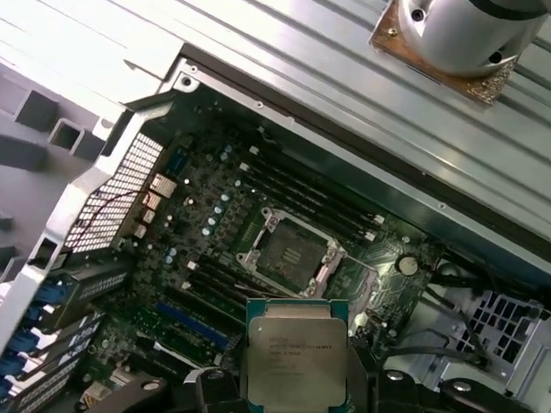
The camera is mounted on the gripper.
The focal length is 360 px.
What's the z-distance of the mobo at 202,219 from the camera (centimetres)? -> 38.1 centimetres
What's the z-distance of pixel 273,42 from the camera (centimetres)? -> 40.9 centimetres
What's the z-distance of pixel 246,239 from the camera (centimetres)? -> 38.0 centimetres
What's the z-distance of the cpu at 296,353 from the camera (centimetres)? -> 15.2 centimetres
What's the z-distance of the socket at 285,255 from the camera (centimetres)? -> 37.8 centimetres
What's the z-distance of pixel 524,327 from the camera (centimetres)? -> 30.9 centimetres
